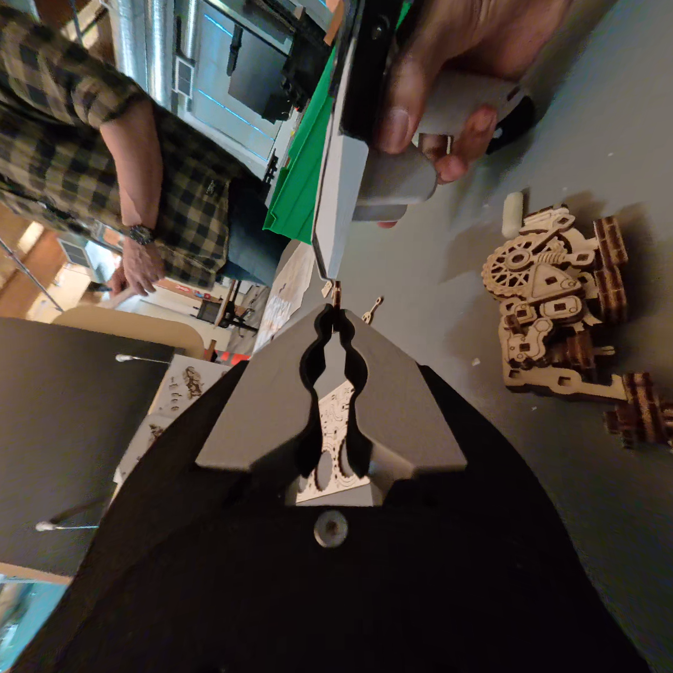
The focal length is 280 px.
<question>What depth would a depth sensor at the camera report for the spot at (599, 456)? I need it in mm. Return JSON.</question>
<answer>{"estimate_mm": 100}</answer>
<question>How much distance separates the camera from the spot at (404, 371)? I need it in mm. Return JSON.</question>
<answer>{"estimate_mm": 92}</answer>
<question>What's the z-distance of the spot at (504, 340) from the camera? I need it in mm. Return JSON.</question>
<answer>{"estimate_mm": 110}</answer>
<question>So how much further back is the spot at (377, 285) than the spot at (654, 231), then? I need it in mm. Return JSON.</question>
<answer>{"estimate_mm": 171}</answer>
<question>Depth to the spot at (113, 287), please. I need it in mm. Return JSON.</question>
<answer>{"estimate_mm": 700}</answer>
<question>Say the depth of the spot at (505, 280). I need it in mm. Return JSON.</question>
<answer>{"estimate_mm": 131}</answer>
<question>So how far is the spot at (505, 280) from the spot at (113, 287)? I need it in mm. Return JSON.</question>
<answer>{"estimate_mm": 855}</answer>
